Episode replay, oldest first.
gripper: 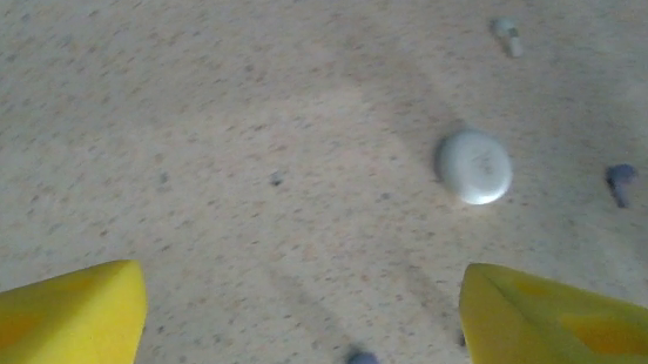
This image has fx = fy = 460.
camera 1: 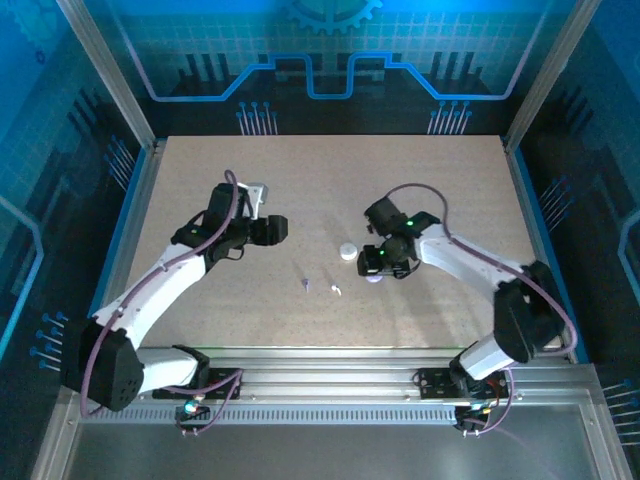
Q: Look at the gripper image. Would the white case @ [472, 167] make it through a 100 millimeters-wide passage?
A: yes
